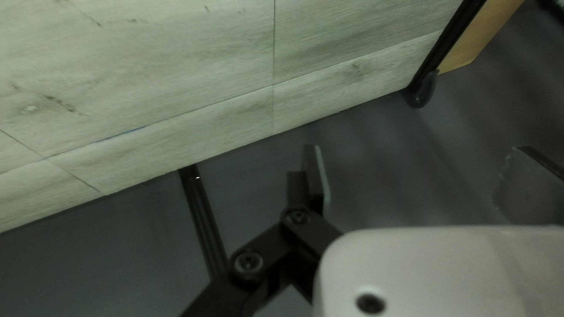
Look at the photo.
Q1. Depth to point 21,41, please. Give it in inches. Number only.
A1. 9.8

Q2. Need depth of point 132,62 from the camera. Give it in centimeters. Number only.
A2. 31.2

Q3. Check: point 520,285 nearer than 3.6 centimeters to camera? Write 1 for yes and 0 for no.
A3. 0

